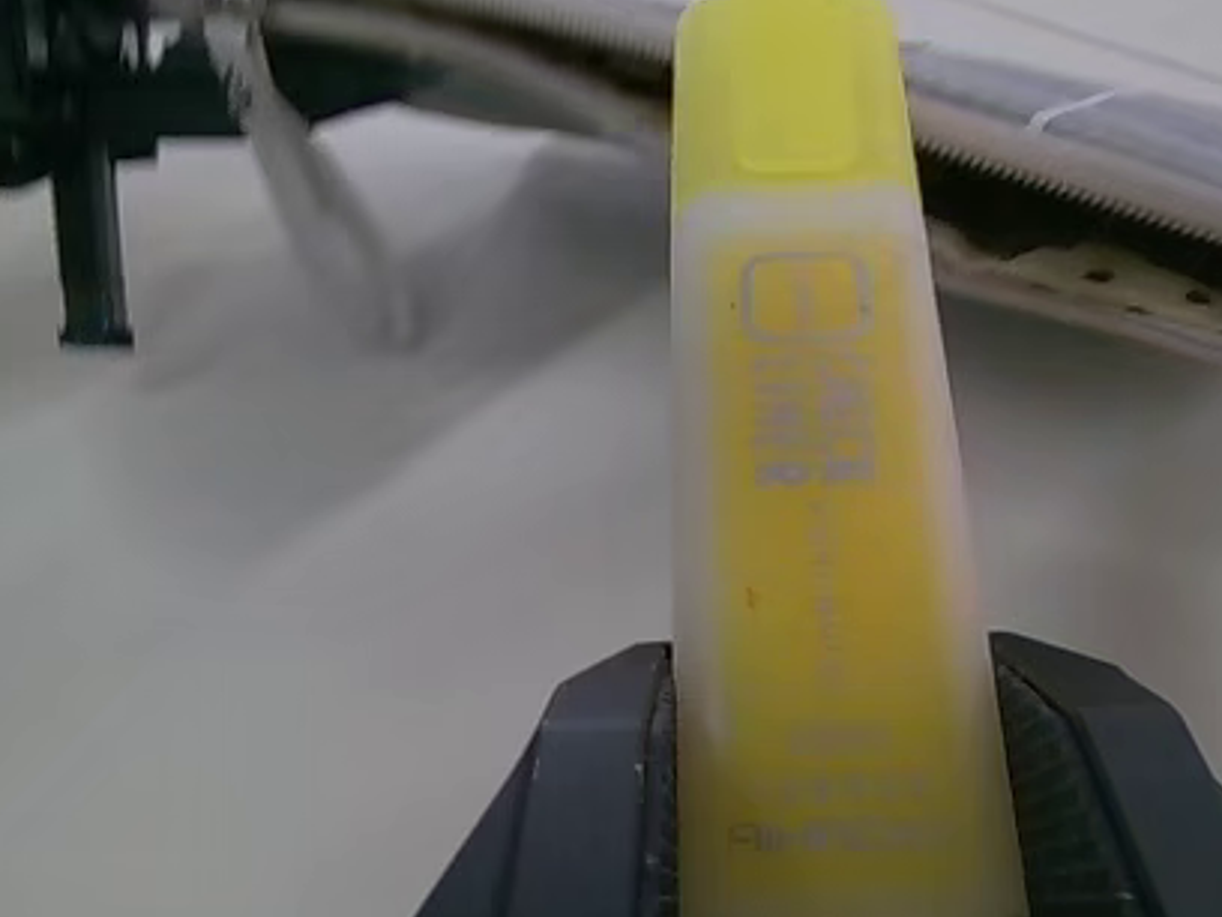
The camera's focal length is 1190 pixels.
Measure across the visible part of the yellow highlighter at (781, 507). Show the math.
Real size ≈ 2.2 cm
Edges: (678, 513), (963, 498)
Size in the image = √((963 - 678)² + (513 - 498)²) = 285 px
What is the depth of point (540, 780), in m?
0.073
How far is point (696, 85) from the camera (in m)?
0.118
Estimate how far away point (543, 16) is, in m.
0.187
